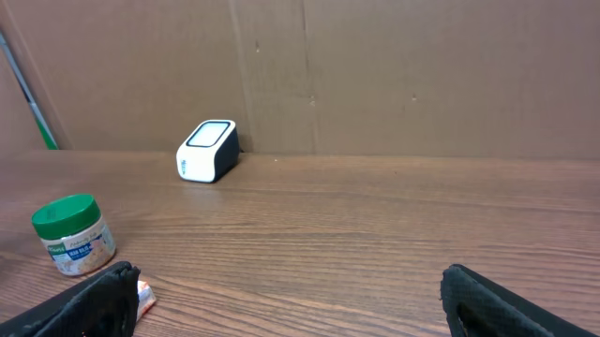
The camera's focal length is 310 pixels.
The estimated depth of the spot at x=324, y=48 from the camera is 55.8 cm.
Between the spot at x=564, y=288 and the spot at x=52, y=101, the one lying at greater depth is the spot at x=52, y=101.
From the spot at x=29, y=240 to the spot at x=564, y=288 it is 69.6 cm.
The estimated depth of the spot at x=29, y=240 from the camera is 46.7 cm.
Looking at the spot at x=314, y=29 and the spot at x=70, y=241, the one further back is the spot at x=314, y=29.
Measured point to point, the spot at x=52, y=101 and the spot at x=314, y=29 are 81.8 cm apart.
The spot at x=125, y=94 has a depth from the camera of 76.3 cm.
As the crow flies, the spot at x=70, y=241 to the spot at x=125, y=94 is 51.9 cm.
